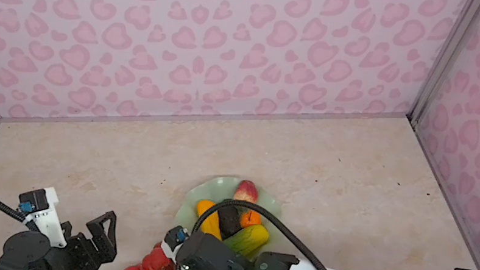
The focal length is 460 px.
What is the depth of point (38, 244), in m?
0.571
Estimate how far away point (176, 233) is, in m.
0.747
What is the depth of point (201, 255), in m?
0.614
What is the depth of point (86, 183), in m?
1.100
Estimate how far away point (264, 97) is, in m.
1.223
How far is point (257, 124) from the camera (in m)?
1.227
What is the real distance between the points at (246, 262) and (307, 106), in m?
0.729
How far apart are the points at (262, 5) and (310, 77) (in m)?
0.253
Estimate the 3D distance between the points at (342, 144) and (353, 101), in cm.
13.4
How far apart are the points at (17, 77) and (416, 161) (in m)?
1.036
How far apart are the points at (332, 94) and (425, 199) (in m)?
0.350
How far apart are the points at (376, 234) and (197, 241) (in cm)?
55.1
